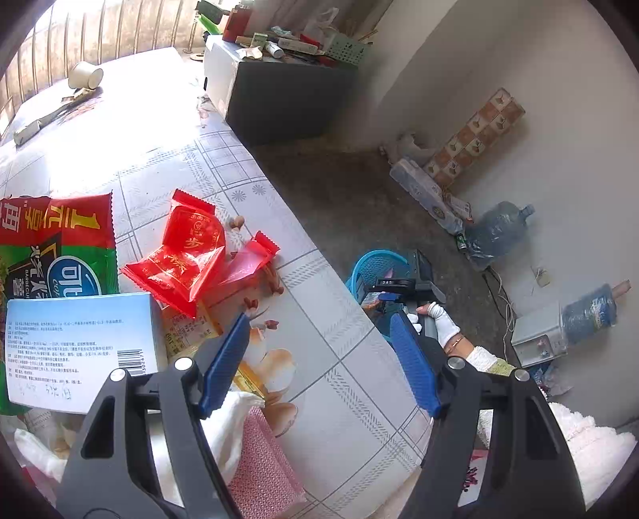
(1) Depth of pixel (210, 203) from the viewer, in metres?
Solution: 0.203 metres, roughly.
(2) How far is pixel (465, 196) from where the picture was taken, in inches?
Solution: 53.2 inches, roughly.
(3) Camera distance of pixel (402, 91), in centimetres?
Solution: That's 94.6 centimetres.
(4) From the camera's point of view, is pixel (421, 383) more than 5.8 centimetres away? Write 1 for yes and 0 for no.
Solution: 1
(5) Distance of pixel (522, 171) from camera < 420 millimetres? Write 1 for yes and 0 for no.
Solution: 0
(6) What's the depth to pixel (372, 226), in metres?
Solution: Depth: 1.019 metres.
